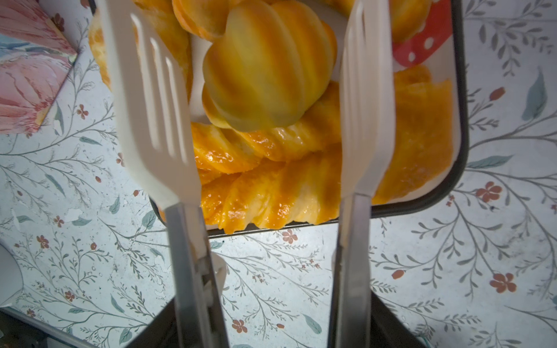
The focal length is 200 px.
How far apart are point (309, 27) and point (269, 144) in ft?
0.225

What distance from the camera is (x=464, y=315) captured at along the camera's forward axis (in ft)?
0.564

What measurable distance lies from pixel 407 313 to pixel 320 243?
0.101 meters

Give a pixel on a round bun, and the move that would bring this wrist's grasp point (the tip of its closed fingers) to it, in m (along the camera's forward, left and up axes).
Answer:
[268, 69], offset (0.000, 0.003, 0.096)

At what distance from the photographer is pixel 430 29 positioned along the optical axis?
0.132 m

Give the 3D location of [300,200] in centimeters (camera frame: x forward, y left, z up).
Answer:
(13.7, -1.7, -2.1)

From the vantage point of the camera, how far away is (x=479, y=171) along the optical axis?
0.491ft

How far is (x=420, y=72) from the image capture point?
11.9 cm

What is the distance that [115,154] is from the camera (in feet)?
0.684

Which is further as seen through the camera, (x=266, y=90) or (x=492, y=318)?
(x=492, y=318)

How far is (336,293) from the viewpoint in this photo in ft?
0.210

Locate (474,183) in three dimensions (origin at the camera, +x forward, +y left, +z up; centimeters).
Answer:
(15.2, -15.5, -1.1)

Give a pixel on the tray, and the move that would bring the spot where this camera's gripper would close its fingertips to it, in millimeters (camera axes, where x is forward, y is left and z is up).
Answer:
[463,90], offset (34, -125, 99)

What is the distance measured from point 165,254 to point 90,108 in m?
0.168

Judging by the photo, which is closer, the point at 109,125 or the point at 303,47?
the point at 303,47

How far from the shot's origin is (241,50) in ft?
0.309

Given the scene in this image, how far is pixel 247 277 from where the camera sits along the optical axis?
0.206 meters

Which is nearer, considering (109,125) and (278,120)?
(278,120)
